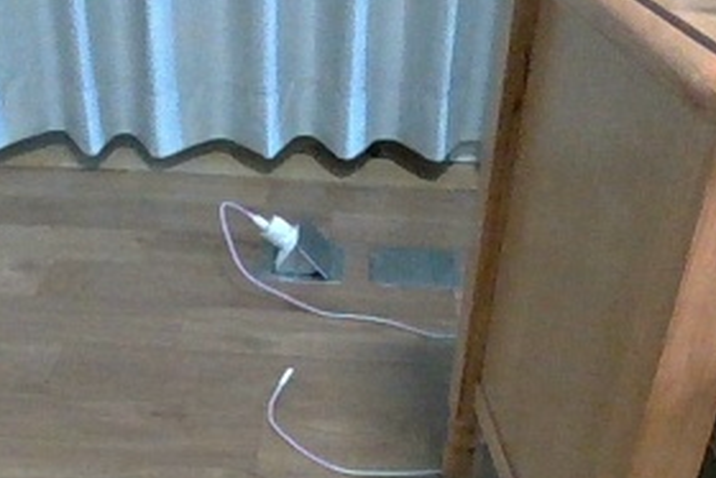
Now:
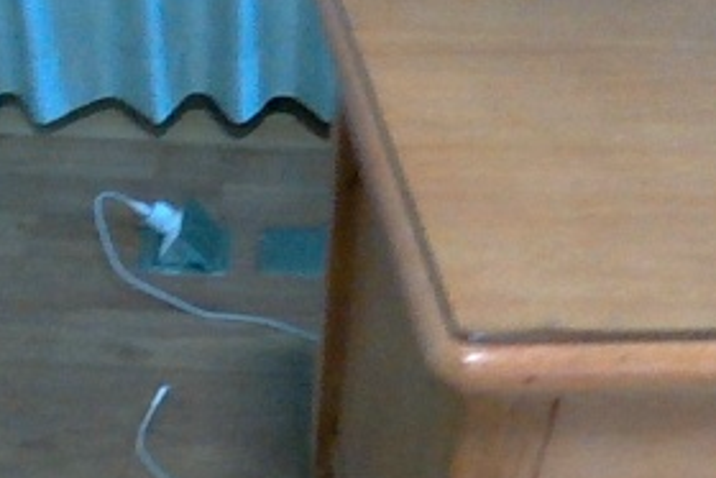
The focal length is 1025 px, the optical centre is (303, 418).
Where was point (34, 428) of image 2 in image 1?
[165, 400]
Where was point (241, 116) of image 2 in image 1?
[348, 152]
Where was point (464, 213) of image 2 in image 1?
[695, 3]
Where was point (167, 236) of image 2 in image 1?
[283, 248]
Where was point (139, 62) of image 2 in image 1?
[253, 99]
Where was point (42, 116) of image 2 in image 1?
[158, 151]
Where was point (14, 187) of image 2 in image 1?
[132, 210]
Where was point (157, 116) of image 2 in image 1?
[267, 152]
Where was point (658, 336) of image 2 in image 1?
out of view
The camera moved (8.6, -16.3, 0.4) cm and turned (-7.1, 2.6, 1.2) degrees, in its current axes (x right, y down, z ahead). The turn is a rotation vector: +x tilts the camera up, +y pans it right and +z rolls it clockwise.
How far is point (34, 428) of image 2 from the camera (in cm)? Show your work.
Match in image 1: (165, 400)
Lens distortion: small
Corrected for the turn = (165, 400) rotated by (7.1, -2.6, -1.2) degrees = (114, 275)
Parallax in y = 275 − 428 = -153 px
Pixels from centre = 275 − 418 = -143 px
Depth = (focal length × move down − pixels from centre × move ahead) ÷ parallax = (1025 × (-16.3) − (-143) × 0.4) ÷ (-153) = (-16707.5 − (-57.2)) ÷ (-153) = -16650.3 ÷ (-153) = 108.8 cm
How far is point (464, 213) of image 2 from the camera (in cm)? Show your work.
Match in image 1: (695, 3)
Lens distortion: small
Corrected for the turn = (695, 3) rotated by (7.1, -2.6, -1.2) degrees = (654, -153)
Parallax in y = -153 − 213 = -366 px
Pixels from centre = -153 − 418 = -571 px
Depth = (focal length × move down − pixels from centre × move ahead) ÷ parallax = (1025 × (-16.3) − (-571) × 0.4) ÷ (-366) = (-16707.5 − (-228.4)) ÷ (-366) = -16479.1 ÷ (-366) = 45.0 cm
